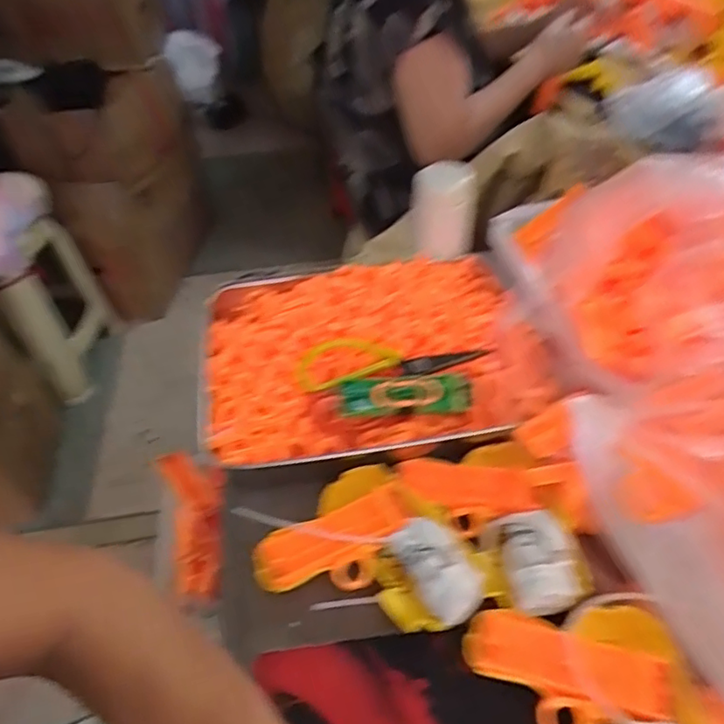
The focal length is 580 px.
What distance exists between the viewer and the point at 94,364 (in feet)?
5.254

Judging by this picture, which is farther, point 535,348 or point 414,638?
point 535,348

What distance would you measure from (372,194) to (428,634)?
3.029 ft

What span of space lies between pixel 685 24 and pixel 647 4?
0.345ft

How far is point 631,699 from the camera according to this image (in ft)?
1.116

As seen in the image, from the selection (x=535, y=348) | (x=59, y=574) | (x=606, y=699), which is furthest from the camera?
(x=535, y=348)

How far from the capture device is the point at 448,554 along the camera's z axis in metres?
0.402

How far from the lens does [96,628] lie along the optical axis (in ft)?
0.884

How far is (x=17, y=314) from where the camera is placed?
1393 millimetres

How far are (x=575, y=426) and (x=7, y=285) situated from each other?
134.9cm

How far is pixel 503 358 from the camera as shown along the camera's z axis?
519 millimetres

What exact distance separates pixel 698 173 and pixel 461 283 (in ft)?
0.783

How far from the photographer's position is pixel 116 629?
10.72 inches

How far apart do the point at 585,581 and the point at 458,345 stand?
0.743 feet

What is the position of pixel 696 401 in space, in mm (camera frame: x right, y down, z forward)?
(231, 28, 401)

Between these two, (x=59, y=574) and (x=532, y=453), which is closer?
(x=59, y=574)

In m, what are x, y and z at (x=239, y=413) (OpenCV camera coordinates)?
(-0.104, 0.043, 0.493)

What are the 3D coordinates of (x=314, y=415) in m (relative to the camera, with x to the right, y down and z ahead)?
(-0.041, 0.046, 0.494)

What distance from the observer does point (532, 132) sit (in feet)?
2.910

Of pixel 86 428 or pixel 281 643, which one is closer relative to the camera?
pixel 281 643

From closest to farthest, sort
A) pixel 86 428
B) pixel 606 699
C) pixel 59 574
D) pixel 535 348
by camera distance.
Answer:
pixel 59 574
pixel 606 699
pixel 535 348
pixel 86 428

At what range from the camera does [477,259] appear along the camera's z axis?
0.620 meters

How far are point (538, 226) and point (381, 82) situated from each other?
479 mm
